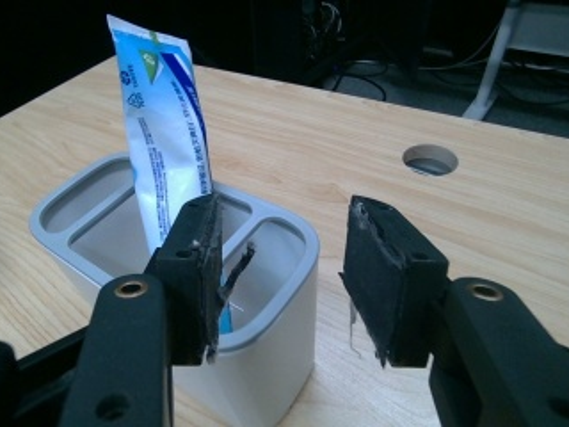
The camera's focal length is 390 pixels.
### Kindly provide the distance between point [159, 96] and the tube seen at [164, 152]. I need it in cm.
Around 2.6 centimetres.

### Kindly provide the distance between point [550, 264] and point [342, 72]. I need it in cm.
Around 172.6 centimetres.

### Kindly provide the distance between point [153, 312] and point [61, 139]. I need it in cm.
Around 47.6 centimetres.

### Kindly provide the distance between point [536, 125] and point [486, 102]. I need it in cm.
Around 19.3 centimetres.

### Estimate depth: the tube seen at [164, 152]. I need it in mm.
179 millimetres.

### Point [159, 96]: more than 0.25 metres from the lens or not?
Nope

